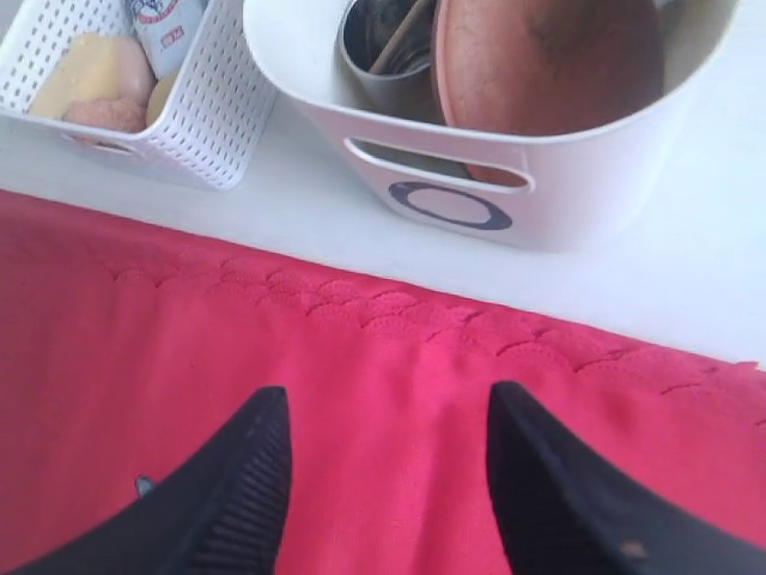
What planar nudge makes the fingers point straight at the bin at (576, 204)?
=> Right: 78 millimeters and up: 14 millimeters
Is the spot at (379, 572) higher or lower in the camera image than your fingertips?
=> Lower
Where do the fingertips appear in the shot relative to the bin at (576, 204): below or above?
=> Below
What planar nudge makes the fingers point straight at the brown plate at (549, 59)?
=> Right: 80 millimeters and up: 66 millimeters
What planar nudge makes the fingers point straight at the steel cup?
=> Right: 6 millimeters and up: 68 millimeters
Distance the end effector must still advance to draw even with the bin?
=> 127 millimeters
